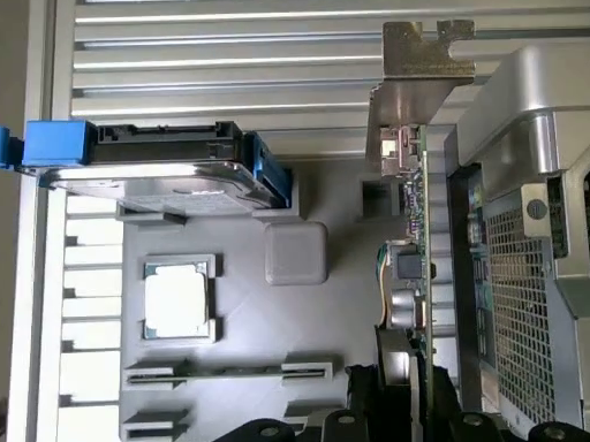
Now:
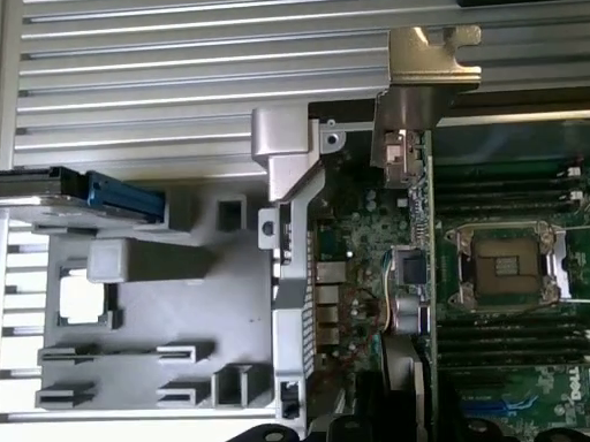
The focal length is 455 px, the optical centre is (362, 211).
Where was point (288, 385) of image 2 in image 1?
out of view
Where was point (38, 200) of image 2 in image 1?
[192, 170]
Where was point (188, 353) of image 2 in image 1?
[322, 372]
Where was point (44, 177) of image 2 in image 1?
[207, 137]
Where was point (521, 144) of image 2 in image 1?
out of view
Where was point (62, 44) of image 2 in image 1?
out of view
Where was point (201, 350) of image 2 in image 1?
[333, 367]
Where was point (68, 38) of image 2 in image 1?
out of view
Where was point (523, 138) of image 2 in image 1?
out of view
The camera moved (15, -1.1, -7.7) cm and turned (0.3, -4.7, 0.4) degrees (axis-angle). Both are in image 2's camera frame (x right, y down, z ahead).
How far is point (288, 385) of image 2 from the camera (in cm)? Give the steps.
In image 1: out of view, so can't triangulate
Estimated depth ≈ 24.7 cm
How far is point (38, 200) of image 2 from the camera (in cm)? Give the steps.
In image 1: (192, 170)
Lens distortion: small
Without the rotation = (192, 170) rotated by (-0.3, 4.7, -0.4) degrees = (233, 174)
Shift in x = 233 − 38 = 195 px
Pixels from centre = 233 − 362 = -129 px
Depth = (focal length × move right − pixels from centre × move ahead) ÷ shift = (455 × 15 − (-129) × (-7.7)) ÷ 195 = (6825 − 993.3) ÷ 195 = 5831.7 ÷ 195 = 29.9 cm
